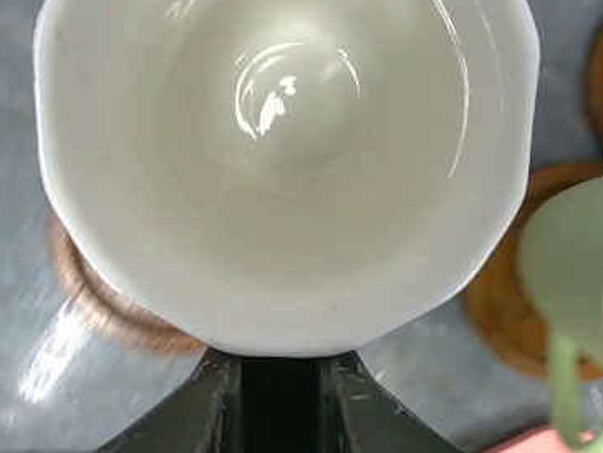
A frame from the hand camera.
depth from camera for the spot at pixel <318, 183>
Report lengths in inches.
I'd estimate 5.5 in.
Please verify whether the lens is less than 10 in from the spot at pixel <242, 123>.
Yes
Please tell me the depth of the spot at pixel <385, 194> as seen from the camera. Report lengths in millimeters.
About 128 mm.
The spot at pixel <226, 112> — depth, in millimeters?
That's 139 mm.
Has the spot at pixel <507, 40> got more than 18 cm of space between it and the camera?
No
